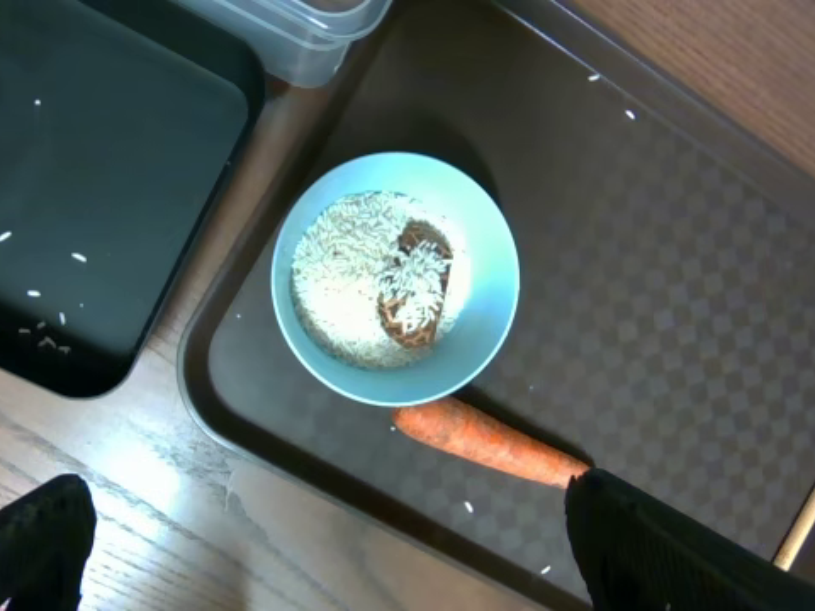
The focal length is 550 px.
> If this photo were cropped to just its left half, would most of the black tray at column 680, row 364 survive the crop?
No.
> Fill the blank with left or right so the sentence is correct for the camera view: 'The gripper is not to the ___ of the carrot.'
Right.
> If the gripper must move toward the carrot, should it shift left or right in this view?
Right.
